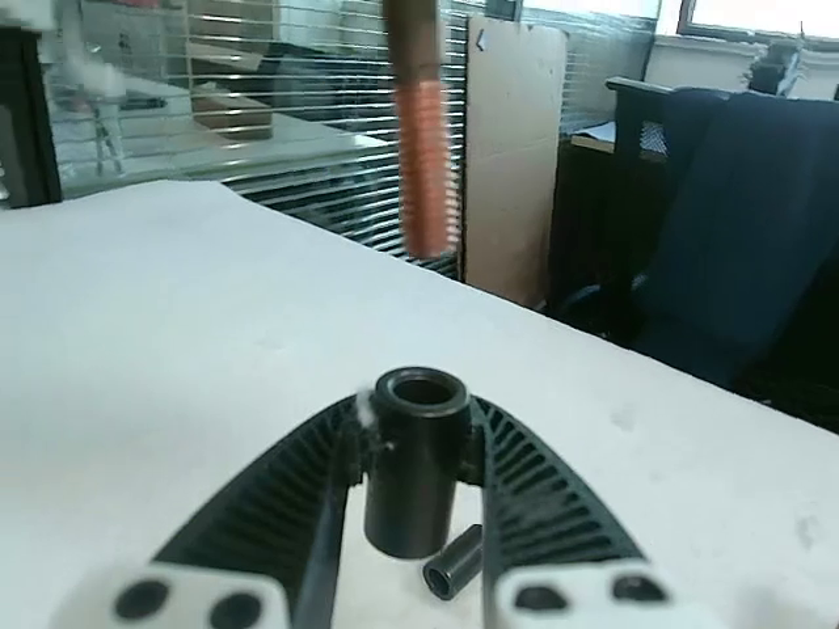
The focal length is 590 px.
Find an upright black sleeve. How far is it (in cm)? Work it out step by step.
Position in the image: (417, 459)
Edge pixels: (415, 367), (415, 558)
Span in the image = 558 − 367 = 191 px
True span ≈ 4.0 cm
Distance from the camera = focal length × true span ÷ span in the image = 590 × 4.0 ÷ 191 = 12.4 cm
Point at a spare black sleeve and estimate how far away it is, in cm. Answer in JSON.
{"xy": [452, 574], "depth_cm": 25.0}
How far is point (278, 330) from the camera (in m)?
0.45
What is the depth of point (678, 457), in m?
0.36
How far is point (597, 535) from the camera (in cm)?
8.7
